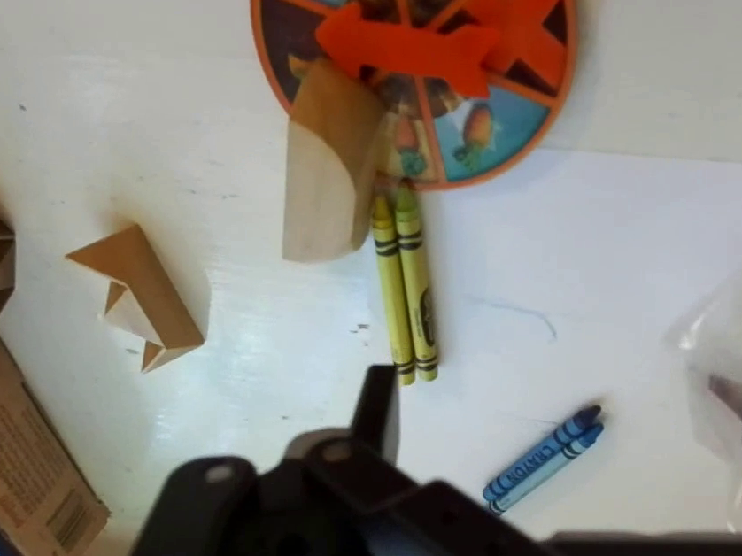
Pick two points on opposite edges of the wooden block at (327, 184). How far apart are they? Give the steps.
Real span ≈ 6.1 cm
Opposite edges: (318, 261), (342, 72)
Apparent span = √((342 - 318)² + (261 - 72)²) = 191 px
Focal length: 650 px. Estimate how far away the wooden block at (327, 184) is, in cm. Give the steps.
Distance from the camera = focal length · real span / apparent span = 650 · 6.1 / 191 = 20.8 cm
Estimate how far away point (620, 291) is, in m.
0.236
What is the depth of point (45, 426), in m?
0.352
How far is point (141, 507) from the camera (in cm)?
40.3
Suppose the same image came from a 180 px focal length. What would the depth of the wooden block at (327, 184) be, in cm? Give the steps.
Distance from the camera = focal length · real span / apparent span = 180 · 6.1 / 191 = 5.7 cm
